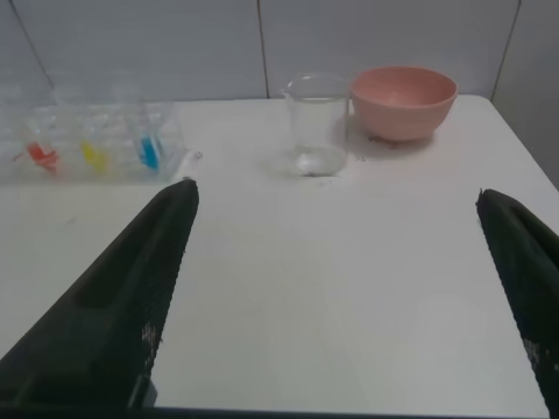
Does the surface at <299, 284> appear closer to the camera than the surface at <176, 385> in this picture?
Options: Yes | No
No
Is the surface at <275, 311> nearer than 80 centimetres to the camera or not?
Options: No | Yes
Yes
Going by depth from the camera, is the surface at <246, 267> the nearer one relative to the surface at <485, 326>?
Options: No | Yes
No
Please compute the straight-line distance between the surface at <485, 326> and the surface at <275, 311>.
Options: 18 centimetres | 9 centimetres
18 centimetres
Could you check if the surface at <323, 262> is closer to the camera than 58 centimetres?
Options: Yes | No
Yes
